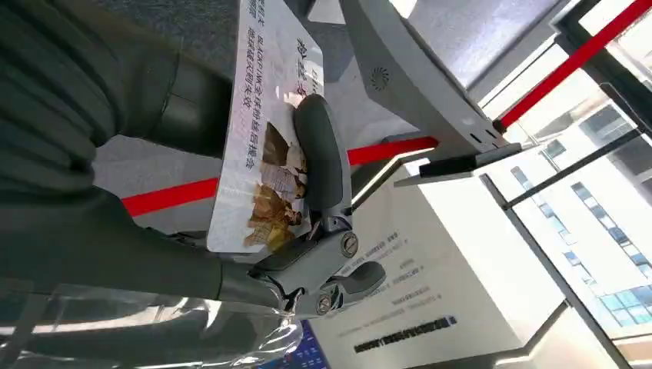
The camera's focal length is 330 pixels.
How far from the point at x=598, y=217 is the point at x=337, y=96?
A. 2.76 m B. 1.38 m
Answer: A. 2.76 m
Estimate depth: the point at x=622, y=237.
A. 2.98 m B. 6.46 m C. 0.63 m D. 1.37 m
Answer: A. 2.98 m
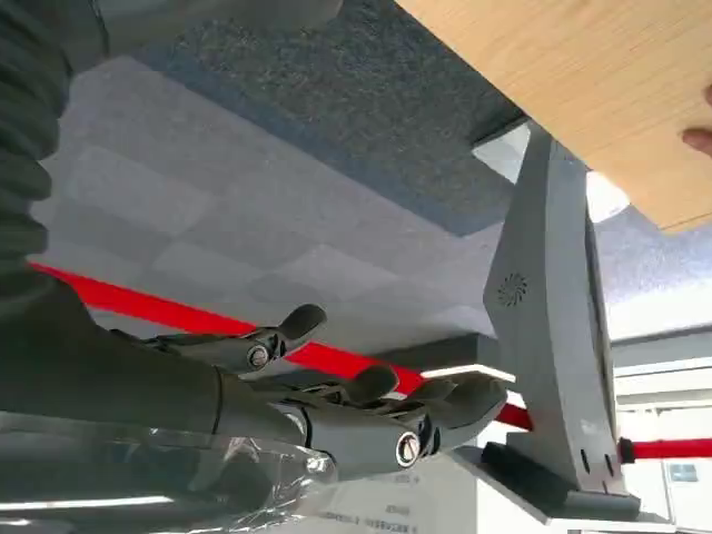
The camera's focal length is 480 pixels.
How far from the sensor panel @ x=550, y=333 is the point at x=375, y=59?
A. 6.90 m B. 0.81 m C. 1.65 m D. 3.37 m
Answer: B. 0.81 m
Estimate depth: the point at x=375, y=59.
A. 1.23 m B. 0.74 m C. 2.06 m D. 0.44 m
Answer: A. 1.23 m
